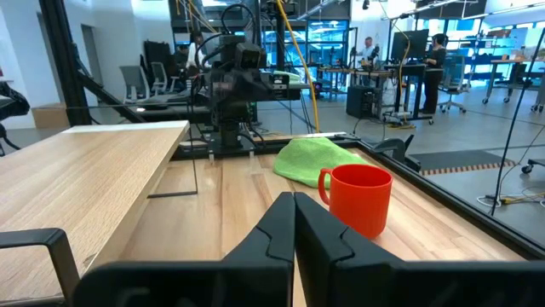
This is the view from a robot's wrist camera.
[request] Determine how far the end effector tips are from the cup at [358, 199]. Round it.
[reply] 28 cm.
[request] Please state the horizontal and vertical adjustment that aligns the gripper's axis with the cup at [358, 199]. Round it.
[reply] Right: 10 cm, down: 13 cm.
